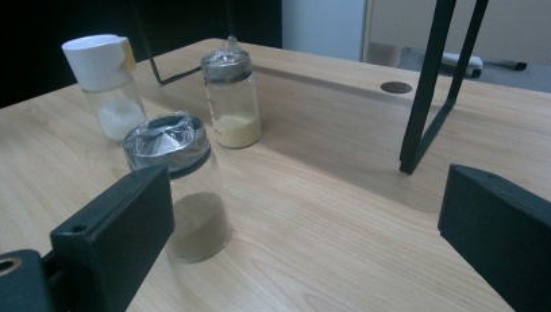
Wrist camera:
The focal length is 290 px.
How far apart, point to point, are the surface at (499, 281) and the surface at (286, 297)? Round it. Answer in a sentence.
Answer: Measured in 3D, the distance from the surface at (499, 281) to the surface at (286, 297) is 17cm.
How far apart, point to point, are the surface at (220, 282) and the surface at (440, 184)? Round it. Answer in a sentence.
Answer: Measured in 3D, the distance from the surface at (220, 282) to the surface at (440, 184) is 24cm.
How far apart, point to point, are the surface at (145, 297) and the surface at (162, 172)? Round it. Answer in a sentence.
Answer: Measured in 3D, the distance from the surface at (145, 297) to the surface at (162, 172) is 19cm.
